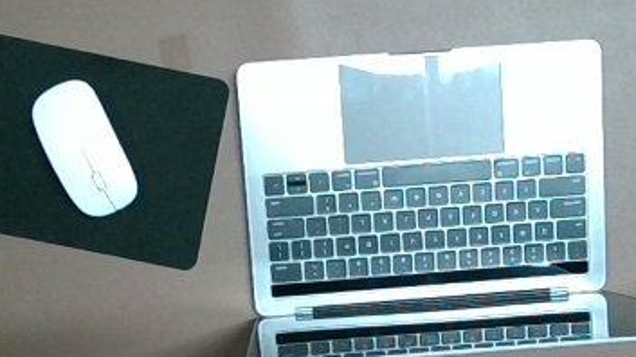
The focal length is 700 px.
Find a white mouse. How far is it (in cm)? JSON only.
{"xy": [72, 127], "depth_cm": 55.7}
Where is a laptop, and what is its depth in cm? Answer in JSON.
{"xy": [426, 186], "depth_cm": 58.4}
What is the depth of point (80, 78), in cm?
57.3
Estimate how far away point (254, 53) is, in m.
0.575
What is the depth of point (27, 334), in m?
0.596
